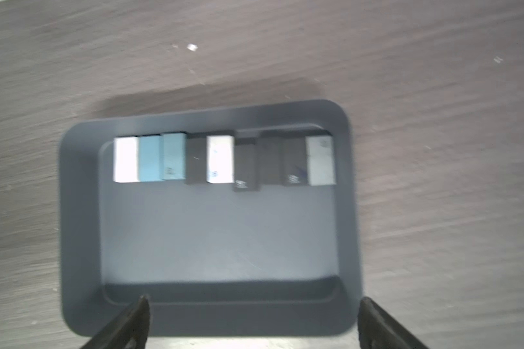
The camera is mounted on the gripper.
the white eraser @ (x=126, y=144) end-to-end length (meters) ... 0.045
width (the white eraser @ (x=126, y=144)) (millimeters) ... 26
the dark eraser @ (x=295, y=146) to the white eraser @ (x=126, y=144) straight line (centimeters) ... 17.7
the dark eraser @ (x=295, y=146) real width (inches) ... 0.9
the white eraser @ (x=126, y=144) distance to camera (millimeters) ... 231
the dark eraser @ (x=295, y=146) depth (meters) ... 0.217
